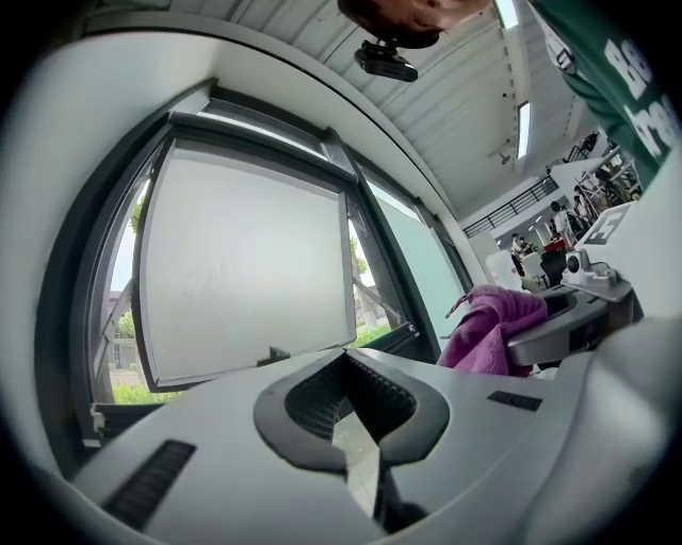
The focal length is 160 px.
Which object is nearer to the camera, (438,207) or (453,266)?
(453,266)

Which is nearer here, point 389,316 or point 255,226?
point 255,226

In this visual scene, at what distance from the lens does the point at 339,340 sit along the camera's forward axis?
25.92 inches

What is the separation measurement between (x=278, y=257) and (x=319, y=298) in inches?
8.80

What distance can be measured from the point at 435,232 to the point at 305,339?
2159 millimetres

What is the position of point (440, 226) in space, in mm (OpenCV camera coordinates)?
(1841, -857, 2732)

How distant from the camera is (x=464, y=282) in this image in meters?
1.80

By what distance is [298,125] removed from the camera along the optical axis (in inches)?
34.93

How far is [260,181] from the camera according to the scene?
526 mm

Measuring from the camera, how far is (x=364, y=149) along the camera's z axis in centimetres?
128.9

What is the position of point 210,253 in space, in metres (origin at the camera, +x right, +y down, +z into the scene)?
(-0.390, -0.051, 0.393)

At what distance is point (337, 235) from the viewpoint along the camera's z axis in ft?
2.48

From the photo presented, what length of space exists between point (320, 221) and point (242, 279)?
15.95 inches

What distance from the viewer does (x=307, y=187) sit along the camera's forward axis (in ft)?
2.18

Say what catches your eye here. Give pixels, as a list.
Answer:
- cloth [490,325]

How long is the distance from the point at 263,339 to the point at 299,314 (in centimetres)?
15.2

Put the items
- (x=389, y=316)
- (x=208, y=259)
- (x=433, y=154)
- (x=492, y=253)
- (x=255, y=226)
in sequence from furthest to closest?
(x=492, y=253) → (x=433, y=154) → (x=389, y=316) → (x=255, y=226) → (x=208, y=259)

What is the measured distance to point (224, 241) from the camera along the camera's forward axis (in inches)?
16.73
